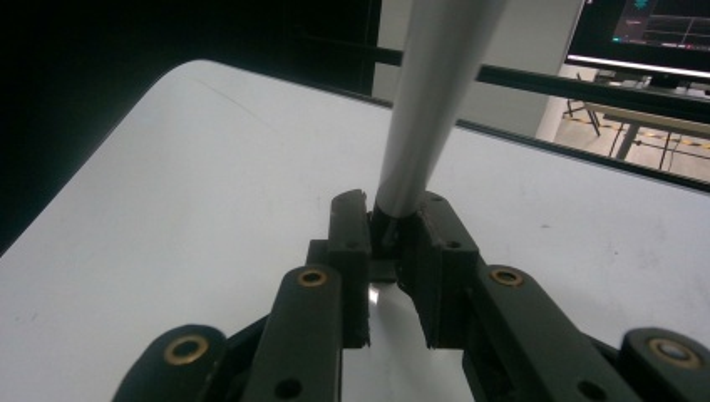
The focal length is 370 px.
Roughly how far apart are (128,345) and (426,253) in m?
0.131

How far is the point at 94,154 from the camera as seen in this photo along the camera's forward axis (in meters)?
0.216

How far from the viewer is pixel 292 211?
0.485 feet

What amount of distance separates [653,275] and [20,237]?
28.7 centimetres

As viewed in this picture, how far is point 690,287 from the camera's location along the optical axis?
94mm

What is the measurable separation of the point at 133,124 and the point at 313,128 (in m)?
0.126

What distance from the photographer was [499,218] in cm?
11.8

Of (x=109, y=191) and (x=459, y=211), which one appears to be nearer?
(x=459, y=211)

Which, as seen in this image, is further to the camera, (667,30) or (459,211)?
(667,30)

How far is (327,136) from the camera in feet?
0.529

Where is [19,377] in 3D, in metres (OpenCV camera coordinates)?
(-0.143, 0.076, 0.155)

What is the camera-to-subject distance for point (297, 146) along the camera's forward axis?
164 mm

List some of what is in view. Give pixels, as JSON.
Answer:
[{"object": "marker", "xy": [436, 92]}]

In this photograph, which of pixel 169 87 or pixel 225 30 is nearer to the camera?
pixel 169 87

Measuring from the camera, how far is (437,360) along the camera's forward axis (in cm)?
10.5

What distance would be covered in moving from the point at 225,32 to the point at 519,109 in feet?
3.562

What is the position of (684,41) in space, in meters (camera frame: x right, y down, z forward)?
(1.020, -0.493, 1.122)

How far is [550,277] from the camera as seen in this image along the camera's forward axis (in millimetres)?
105
